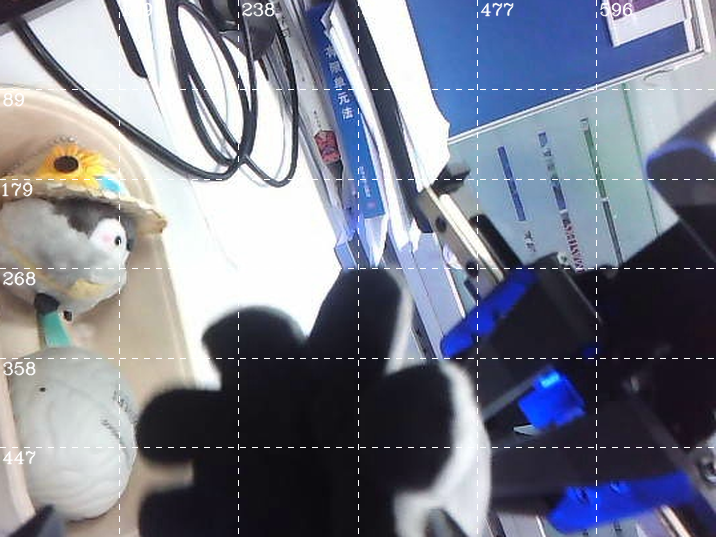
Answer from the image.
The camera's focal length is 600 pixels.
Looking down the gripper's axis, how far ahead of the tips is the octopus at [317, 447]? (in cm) about 1.2 cm
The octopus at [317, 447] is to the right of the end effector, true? yes
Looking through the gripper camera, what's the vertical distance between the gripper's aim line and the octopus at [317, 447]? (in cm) up by 0.3 cm
